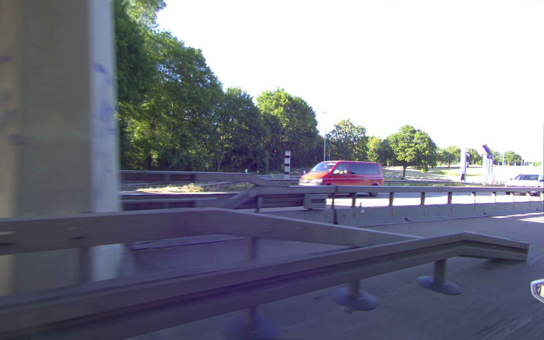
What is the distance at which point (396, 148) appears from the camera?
71312mm

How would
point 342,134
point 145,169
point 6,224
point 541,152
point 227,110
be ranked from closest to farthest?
point 145,169
point 6,224
point 227,110
point 541,152
point 342,134

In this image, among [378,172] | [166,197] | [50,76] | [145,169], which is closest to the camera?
[50,76]

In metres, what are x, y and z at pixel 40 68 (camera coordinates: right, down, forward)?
(-2.08, -0.88, 2.49)

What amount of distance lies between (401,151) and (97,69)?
249ft

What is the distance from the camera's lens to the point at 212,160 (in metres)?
39.3

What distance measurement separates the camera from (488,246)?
4208mm

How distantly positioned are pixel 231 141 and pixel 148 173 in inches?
1235

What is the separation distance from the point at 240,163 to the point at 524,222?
3799 centimetres

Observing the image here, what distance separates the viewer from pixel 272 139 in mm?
50175

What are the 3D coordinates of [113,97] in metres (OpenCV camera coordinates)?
(-12.51, -5.54, 21.66)

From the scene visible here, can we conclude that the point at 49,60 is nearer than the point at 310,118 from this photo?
Yes

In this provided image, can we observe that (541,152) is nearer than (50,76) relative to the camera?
No

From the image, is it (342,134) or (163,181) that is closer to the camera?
(163,181)

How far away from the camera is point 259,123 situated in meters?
35.9

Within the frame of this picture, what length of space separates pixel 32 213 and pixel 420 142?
3088 inches

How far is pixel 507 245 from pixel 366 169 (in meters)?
11.2

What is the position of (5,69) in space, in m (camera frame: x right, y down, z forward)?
(-2.32, -0.85, 2.41)

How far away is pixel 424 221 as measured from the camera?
24.3 feet

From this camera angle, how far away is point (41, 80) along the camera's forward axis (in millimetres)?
2493

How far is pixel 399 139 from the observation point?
233ft

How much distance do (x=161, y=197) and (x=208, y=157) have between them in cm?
3021

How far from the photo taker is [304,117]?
53.3 meters
